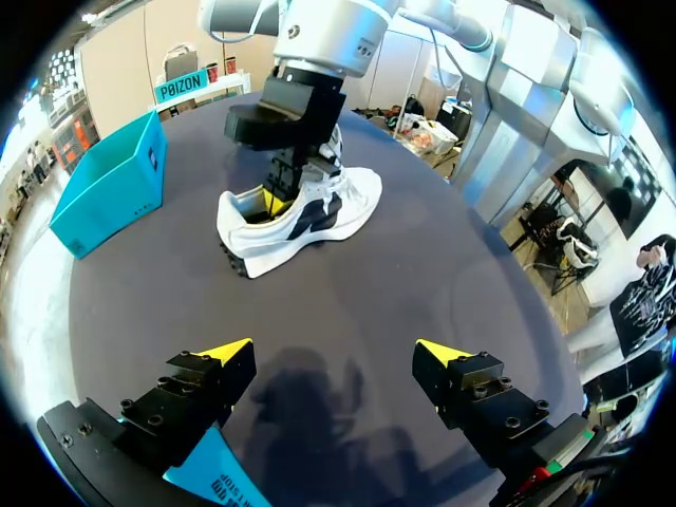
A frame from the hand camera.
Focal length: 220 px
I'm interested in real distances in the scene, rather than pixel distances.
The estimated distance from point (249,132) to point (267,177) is 11.4 centimetres.
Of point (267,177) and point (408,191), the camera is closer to point (267,177).
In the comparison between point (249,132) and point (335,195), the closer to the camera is point (249,132).
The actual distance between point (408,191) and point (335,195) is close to 21.8 centimetres.
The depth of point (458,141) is 204.8 centimetres.
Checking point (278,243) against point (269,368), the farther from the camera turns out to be point (278,243).
